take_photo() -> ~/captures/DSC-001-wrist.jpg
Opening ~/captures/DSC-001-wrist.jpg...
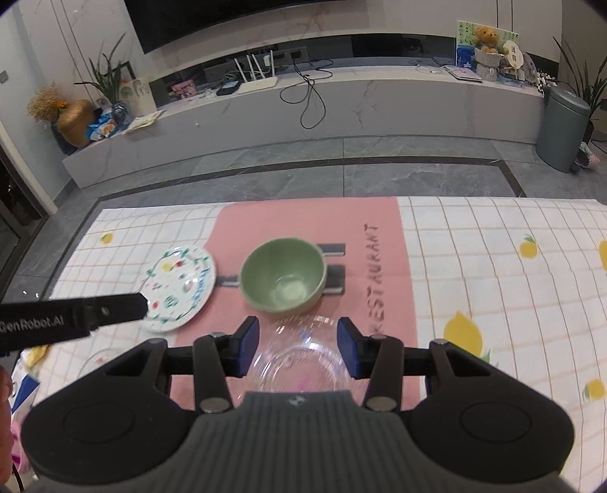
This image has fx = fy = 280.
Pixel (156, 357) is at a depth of 7.4 cm.
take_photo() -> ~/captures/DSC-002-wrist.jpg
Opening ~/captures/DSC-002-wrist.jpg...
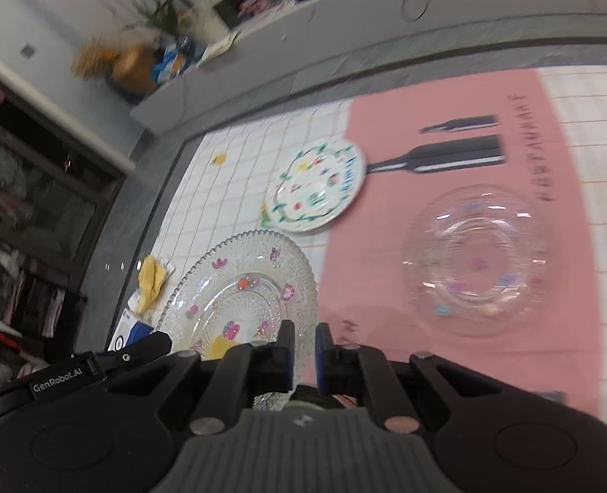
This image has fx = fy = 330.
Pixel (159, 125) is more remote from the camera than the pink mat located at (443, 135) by 164.2 cm.
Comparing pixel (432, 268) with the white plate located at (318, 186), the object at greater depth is the white plate located at (318, 186).
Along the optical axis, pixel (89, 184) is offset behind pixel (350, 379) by 207.9 cm.
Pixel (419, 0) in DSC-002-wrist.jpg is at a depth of 95.2 cm.
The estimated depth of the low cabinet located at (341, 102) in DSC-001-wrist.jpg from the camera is 113.0 cm.
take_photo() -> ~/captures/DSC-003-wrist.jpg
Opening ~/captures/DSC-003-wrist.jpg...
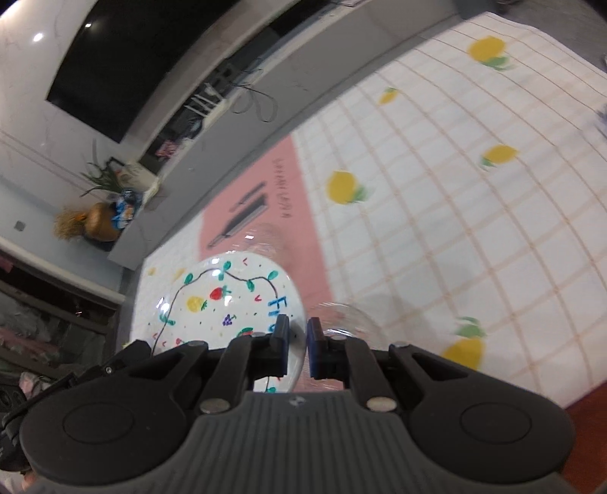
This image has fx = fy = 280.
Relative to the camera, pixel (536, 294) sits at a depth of 17.9 cm.
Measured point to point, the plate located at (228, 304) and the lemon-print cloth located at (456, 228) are 22.5 cm apart.
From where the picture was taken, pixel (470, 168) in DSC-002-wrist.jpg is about 31.7 cm away.
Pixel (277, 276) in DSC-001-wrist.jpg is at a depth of 33.7 cm.
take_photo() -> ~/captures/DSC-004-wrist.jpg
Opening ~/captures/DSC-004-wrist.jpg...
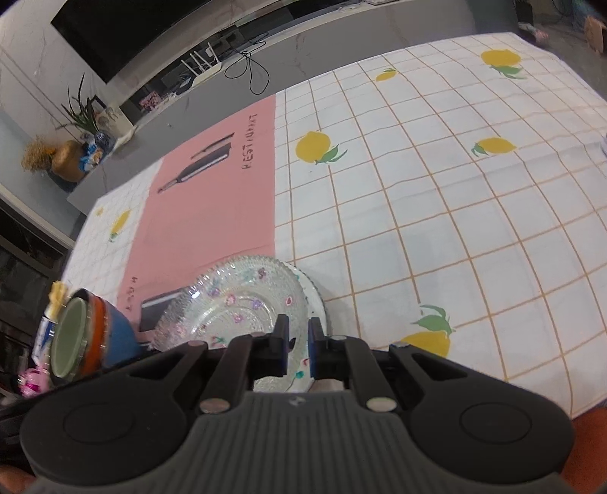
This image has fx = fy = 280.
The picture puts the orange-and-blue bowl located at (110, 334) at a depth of 23.9 cm.
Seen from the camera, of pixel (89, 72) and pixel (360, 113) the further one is pixel (89, 72).
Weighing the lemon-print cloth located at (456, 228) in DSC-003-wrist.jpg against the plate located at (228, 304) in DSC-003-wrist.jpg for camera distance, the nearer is the plate.
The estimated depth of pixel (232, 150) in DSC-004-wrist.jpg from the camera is 42.2 cm.
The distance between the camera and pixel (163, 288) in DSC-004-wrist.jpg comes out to 33.1 cm.
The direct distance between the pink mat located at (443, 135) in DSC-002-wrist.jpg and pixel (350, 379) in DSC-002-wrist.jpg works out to 35.1 cm.
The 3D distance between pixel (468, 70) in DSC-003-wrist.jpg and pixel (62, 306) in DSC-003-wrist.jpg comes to 301.0 cm.
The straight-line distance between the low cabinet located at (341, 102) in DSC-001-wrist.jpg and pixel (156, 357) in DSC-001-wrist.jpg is 129.6 cm.
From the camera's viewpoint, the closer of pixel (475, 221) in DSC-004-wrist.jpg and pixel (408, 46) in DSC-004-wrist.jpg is pixel (475, 221) in DSC-004-wrist.jpg.
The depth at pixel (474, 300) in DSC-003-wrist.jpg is 21.9 cm.
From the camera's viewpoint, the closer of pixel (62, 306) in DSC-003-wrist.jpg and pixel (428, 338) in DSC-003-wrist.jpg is pixel (428, 338) in DSC-003-wrist.jpg.
